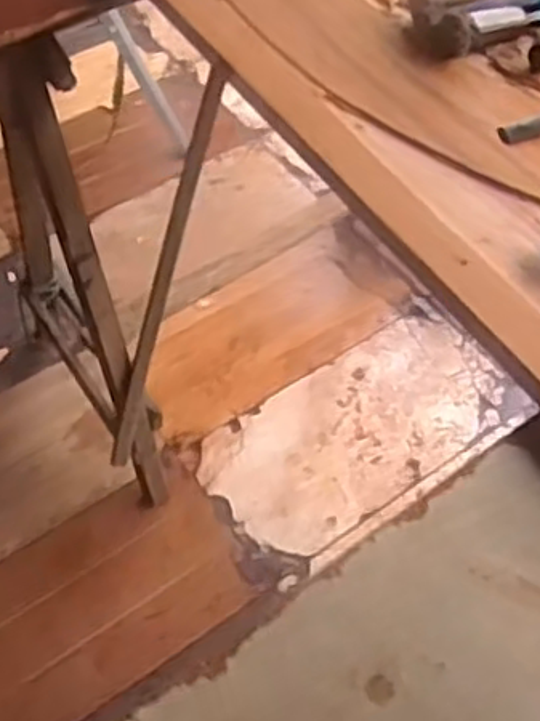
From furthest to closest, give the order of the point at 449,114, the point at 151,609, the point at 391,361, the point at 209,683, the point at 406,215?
the point at 391,361
the point at 151,609
the point at 449,114
the point at 406,215
the point at 209,683

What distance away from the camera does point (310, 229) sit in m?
1.975

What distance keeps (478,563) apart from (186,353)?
1.218 meters

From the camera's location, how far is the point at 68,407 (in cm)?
174.5

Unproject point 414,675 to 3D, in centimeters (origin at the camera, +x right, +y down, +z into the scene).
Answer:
(9.2, 19.9, 59.8)

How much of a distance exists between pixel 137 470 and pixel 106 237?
0.595 meters

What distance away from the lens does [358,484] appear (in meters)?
1.681

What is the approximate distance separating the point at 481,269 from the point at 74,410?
113.4cm

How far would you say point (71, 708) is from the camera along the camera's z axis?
1.457 m

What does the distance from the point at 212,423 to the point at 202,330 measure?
0.212 metres

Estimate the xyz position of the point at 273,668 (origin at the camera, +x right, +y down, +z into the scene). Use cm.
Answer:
(0.3, 19.3, 59.9)

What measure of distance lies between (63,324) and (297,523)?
0.533m

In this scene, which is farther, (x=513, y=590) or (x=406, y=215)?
(x=406, y=215)

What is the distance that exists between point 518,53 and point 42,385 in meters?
1.134

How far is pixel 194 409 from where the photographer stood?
1.742 meters

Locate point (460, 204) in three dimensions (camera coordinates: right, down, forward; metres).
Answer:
(0.165, -0.135, 0.805)

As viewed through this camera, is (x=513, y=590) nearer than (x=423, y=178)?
Yes

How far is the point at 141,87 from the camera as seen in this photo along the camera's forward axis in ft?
7.003

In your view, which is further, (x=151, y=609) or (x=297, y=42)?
(x=151, y=609)

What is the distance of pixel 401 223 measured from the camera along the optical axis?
0.785m

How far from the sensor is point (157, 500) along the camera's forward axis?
64.12 inches

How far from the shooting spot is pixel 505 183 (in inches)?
32.26

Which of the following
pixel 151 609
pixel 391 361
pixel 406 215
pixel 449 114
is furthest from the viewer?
pixel 391 361
